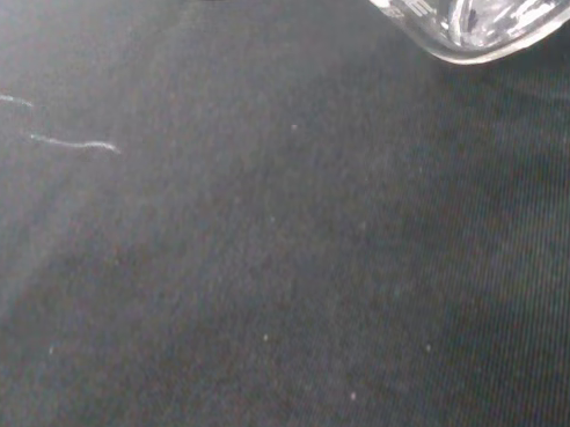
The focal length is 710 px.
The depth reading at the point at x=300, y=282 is fourteen centimetres.
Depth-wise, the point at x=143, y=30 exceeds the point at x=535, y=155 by fourteen centimetres.
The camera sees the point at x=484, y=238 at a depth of thirteen centimetres.
